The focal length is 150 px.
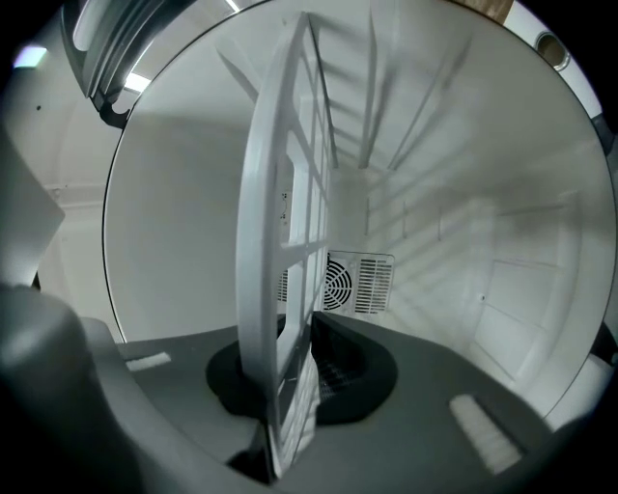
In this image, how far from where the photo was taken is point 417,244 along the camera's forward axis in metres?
0.19

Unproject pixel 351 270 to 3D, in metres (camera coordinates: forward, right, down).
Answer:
(0.207, 0.063, 0.039)

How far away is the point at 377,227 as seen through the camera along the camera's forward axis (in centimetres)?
19.7

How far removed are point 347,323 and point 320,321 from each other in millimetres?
18

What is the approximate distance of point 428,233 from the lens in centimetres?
18.0

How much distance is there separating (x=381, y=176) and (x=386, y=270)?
0.14 m

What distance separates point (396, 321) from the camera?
20.1 cm

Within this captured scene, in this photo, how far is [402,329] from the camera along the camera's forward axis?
7.88 inches

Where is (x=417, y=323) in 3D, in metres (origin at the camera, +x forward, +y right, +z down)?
(0.194, 0.184, 0.135)

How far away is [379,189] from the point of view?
0.628ft

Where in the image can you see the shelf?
(288,242)

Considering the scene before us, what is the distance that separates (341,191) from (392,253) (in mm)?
117

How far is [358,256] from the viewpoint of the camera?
0.669 feet

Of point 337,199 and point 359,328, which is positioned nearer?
point 359,328

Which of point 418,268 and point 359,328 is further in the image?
point 418,268

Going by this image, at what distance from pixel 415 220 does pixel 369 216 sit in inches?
2.78

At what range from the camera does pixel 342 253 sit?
0.21 meters
